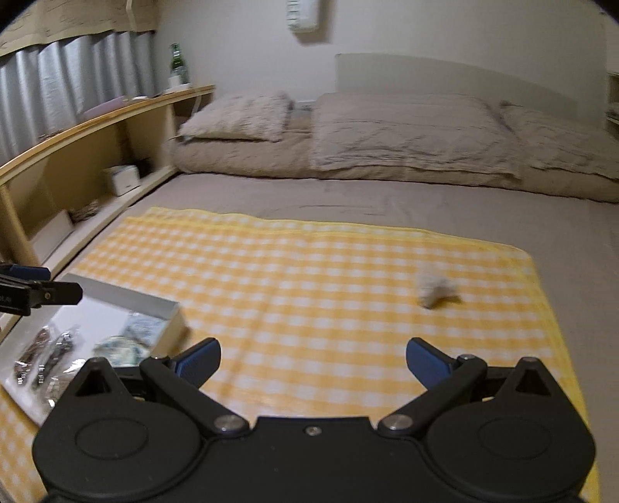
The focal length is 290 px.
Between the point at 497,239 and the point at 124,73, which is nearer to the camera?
the point at 497,239

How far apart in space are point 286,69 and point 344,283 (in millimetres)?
1021

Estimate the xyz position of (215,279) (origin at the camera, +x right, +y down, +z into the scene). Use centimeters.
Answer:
(-18.6, 2.0, 50.3)

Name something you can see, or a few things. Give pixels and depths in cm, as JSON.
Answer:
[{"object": "folded duvet", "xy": [406, 135], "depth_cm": 80.0}, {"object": "green bottle", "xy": [176, 64], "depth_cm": 94.6}, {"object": "grey bed", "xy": [386, 201], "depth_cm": 71.3}]

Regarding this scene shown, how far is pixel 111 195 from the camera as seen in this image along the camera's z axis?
0.785 meters

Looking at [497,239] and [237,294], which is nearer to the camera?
[237,294]

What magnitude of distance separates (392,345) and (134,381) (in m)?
0.342

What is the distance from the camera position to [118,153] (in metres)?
0.877

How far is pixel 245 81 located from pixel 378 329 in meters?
1.190

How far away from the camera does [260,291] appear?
0.476m

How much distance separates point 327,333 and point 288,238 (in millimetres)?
260

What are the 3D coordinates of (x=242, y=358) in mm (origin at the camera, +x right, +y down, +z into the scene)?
(-100, 121, 366)

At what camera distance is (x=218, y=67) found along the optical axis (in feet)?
3.307

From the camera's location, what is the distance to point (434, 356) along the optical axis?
101mm

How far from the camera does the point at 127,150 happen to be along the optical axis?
36.49 inches

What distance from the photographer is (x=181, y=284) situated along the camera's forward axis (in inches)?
19.34

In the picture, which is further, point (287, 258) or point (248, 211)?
point (248, 211)

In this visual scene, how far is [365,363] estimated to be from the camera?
1.143ft
